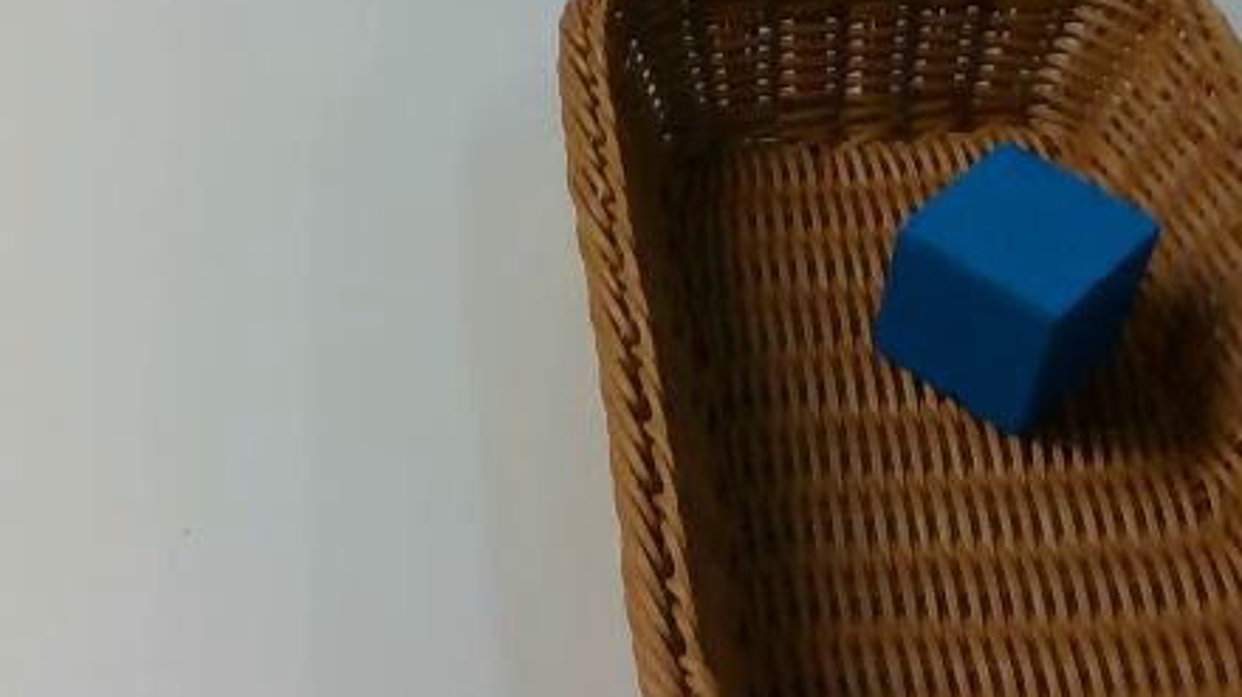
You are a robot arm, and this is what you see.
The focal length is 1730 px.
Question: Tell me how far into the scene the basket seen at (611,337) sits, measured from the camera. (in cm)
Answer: About 44.9 cm from the camera.

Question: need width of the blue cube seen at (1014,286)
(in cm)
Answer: Maybe 6.8 cm.

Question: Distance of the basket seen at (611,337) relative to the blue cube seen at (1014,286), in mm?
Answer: 107 mm or so.

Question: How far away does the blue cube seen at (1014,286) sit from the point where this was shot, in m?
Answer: Around 0.455 m.

